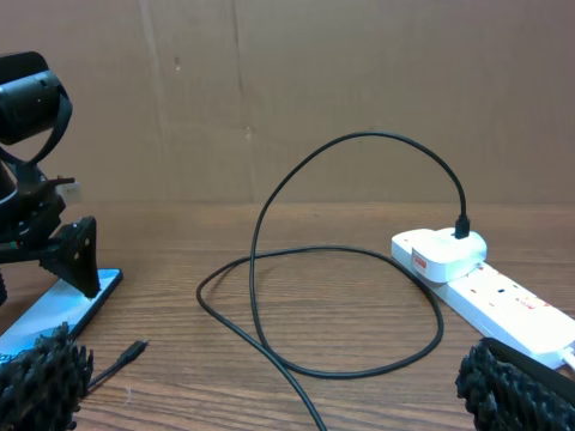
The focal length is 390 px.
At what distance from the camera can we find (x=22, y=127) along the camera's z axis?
306 mm

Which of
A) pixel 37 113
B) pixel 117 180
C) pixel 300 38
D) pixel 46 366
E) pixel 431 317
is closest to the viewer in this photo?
pixel 46 366

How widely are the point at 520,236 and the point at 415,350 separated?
10.46 inches

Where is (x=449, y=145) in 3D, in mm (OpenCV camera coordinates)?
(241, -104, 577)

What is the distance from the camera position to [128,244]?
554mm

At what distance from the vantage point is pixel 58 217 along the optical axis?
0.346 metres

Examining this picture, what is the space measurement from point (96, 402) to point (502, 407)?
32.2 cm

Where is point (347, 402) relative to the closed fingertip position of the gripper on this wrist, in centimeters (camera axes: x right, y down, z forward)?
(4.7, 10.9, 20.3)

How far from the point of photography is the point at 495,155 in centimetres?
57.2

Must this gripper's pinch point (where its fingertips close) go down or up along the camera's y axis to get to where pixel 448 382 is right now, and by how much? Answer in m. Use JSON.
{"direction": "down", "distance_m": 0.098}

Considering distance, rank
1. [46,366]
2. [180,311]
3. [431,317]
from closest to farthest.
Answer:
[46,366] < [431,317] < [180,311]

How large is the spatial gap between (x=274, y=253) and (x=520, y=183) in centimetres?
38.7

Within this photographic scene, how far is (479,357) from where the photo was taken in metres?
0.093

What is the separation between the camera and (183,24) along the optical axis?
56.5cm

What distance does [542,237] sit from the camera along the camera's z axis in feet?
1.631

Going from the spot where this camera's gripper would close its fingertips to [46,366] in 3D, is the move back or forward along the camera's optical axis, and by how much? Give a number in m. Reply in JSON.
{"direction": "back", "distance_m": 0.018}

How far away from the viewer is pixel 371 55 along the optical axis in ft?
1.783

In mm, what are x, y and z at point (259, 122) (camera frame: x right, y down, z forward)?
(-44, -145, 607)

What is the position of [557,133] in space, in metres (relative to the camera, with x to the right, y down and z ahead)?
(0.381, -0.116, 0.547)

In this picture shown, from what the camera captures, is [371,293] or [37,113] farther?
[371,293]

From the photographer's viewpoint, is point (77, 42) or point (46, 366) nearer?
point (46, 366)

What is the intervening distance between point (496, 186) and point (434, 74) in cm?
19.5

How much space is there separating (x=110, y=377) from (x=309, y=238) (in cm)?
29.5

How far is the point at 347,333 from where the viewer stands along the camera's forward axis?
36.5cm

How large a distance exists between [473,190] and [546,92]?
0.162m

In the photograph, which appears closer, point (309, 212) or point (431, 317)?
point (431, 317)

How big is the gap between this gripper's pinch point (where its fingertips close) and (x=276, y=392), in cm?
24.1
